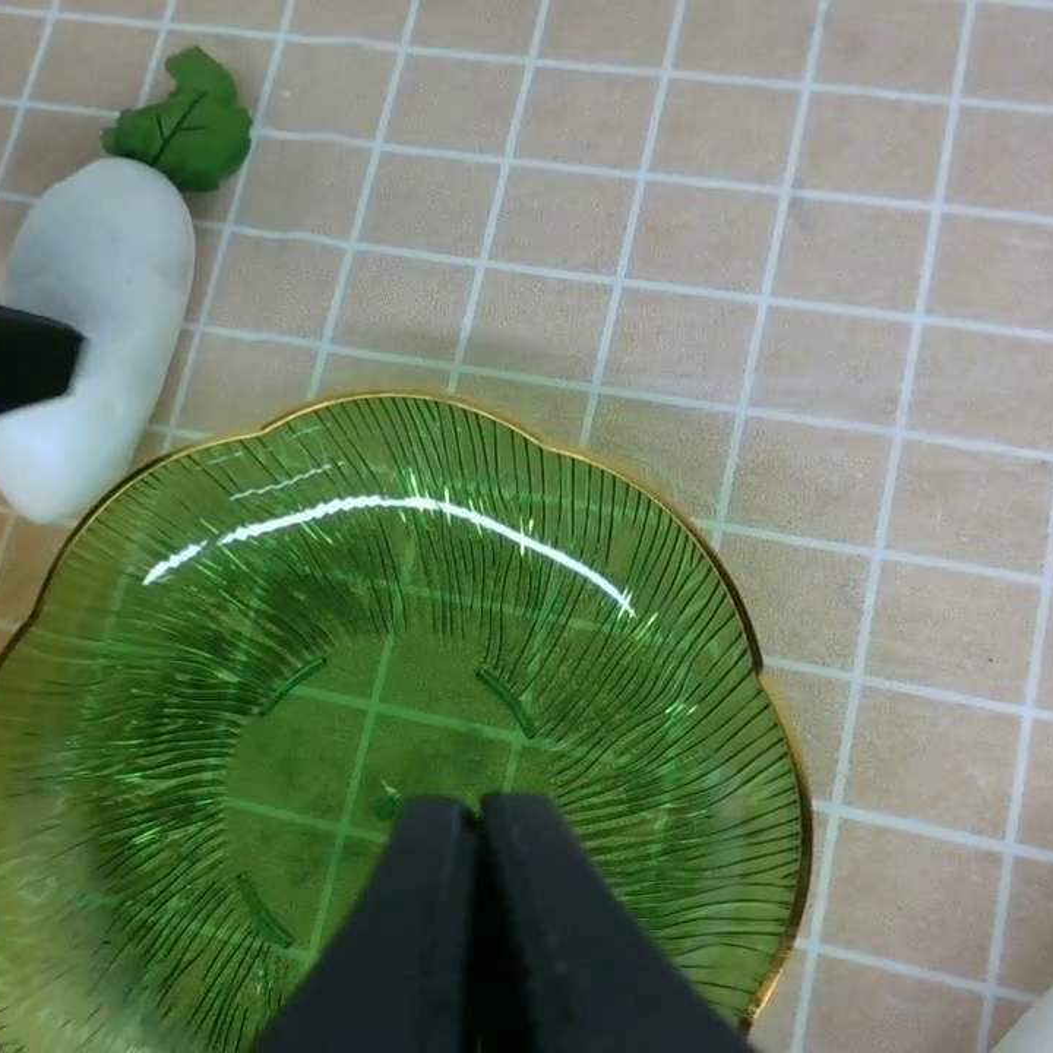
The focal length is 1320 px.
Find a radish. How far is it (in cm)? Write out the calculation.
Pixel: (101, 261)
Endpoints: (14, 248), (186, 309)
Size in pixels = √((186 − 14)² + (309 − 248)²) = 182 px
True size ≈ 5.7 cm
Depth = focal length × true size / size in pixels = 1320 × 5.7 / 182 = 41.3 cm
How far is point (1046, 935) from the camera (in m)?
0.37
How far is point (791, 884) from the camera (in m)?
0.35
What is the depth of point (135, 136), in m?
0.46
